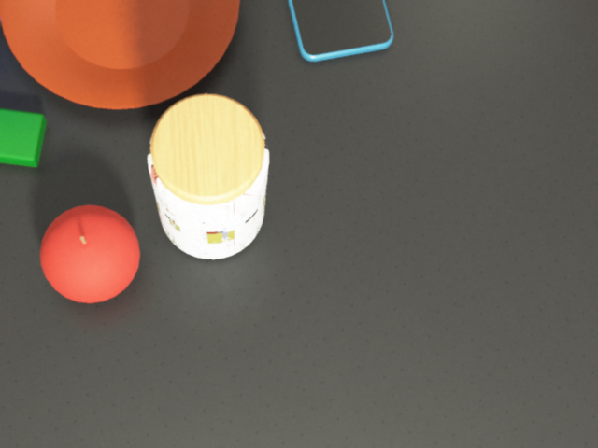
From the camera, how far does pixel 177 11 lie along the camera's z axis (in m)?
0.845

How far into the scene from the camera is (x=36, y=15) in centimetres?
83.1

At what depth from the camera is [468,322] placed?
31.19 inches

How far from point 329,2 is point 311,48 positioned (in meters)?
0.042

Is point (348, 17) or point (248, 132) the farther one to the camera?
point (348, 17)

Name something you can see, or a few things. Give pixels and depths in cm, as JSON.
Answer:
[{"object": "jar", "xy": [209, 175], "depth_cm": 66.6}]

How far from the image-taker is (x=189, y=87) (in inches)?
31.93

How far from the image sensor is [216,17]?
83.5 cm

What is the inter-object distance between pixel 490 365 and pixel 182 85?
309mm

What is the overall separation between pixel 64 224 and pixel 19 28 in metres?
0.180

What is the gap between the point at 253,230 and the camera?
2.528 ft

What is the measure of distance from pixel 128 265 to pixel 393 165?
0.219 metres

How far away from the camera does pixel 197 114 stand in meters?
0.677

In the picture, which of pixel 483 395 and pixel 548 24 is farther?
pixel 548 24

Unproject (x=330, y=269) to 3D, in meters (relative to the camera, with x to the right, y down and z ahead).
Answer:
(0.023, 0.034, 0.798)

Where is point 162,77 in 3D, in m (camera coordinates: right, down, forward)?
(-0.104, -0.111, 0.820)

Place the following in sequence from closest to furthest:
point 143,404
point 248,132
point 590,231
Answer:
1. point 248,132
2. point 143,404
3. point 590,231

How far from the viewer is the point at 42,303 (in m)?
0.778
